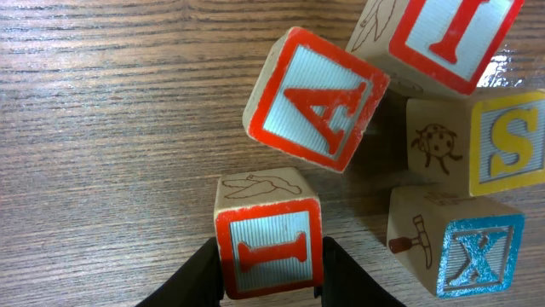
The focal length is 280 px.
Find the real distance, not the image one, between the point at (157, 27) and the point at (446, 110).
[A] 15 cm [B] 9 cm [C] 6 cm
=> [B] 9 cm
Is the camera closer to the point at (120, 279) than to the point at (304, 36)?
[A] Yes [B] No
=> [B] No
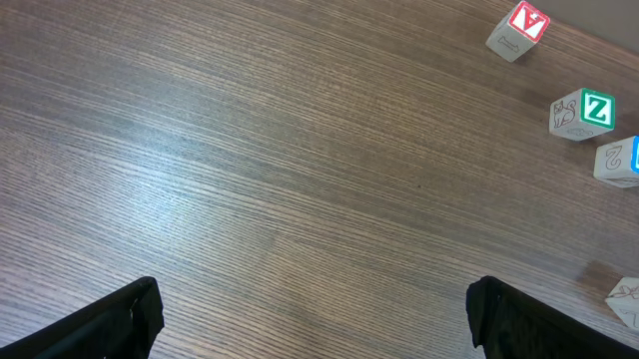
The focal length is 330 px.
Find the real distance, not the image one, between the point at (278, 105) and the point at (499, 15).
[A] 15 cm [B] 23 cm
=> [B] 23 cm
